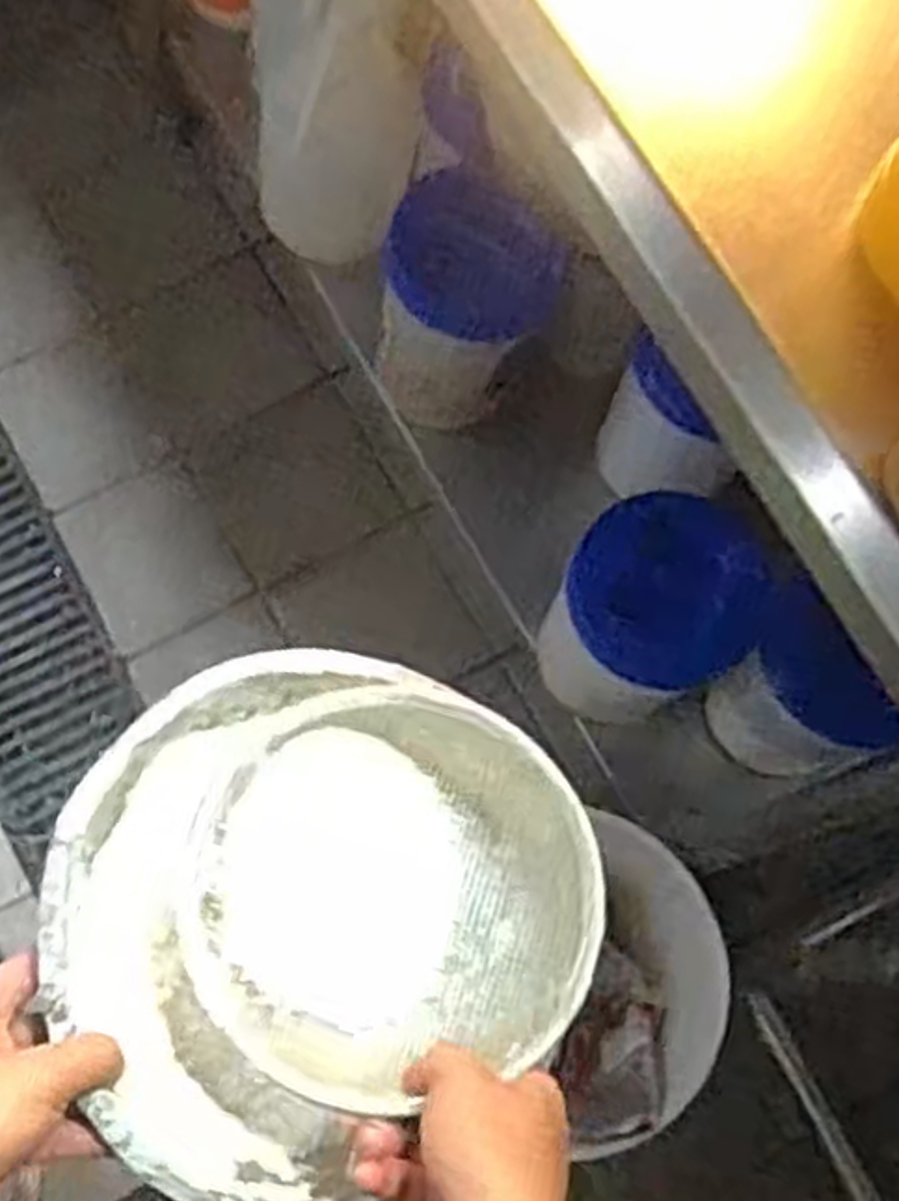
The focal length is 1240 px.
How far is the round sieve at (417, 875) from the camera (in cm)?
59.9
